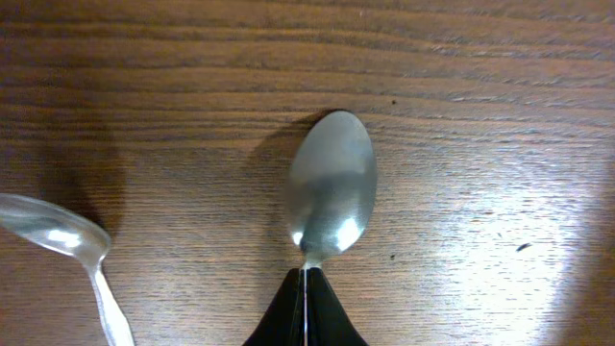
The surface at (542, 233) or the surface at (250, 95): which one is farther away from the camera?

surface at (542, 233)

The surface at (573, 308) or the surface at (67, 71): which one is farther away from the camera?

surface at (573, 308)

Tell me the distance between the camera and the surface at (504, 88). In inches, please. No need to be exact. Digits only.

4

